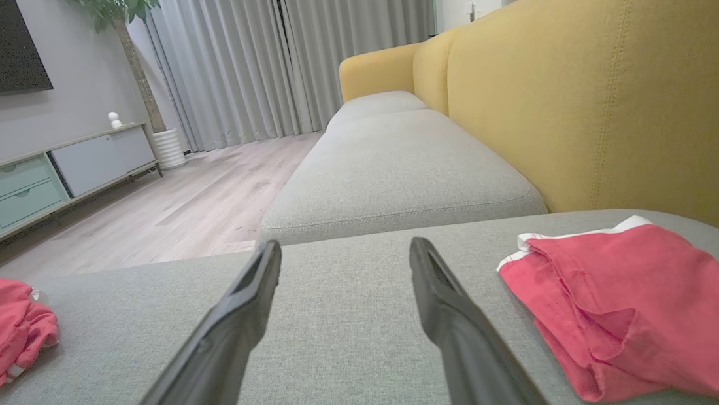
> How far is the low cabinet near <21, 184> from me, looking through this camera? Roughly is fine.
approximately 65 inches
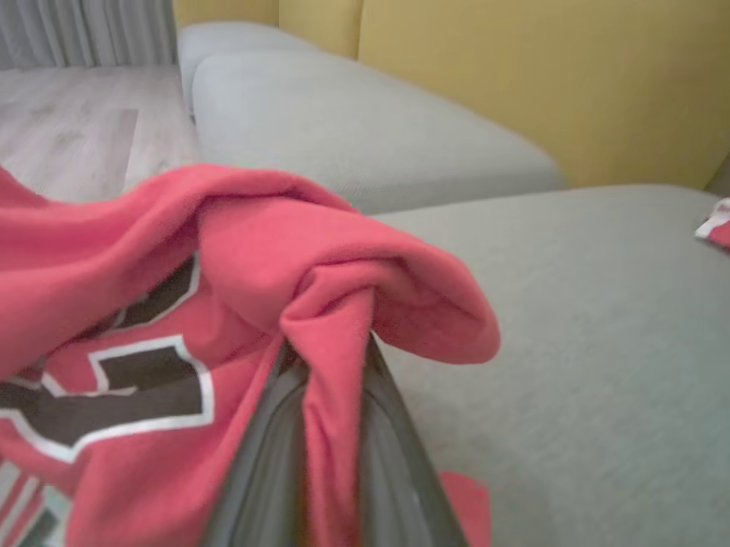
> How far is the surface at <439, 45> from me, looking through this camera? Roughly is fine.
approximately 39 inches
